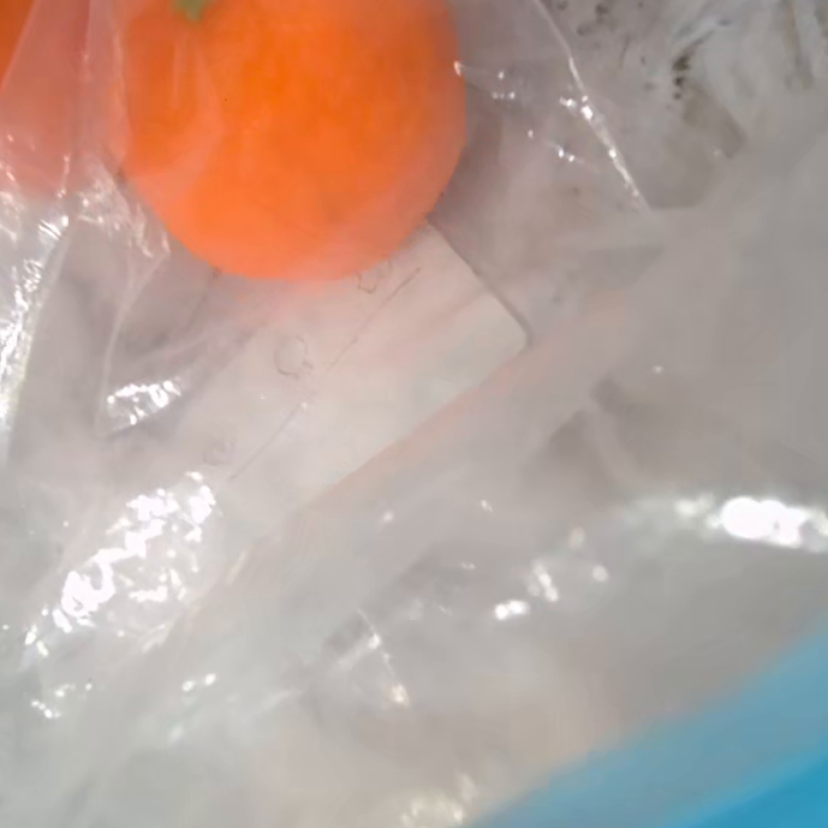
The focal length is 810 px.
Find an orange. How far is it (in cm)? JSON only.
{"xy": [293, 89], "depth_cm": 15.1}
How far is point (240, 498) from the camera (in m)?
0.185
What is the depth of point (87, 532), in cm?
20.2
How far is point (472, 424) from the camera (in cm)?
16.3
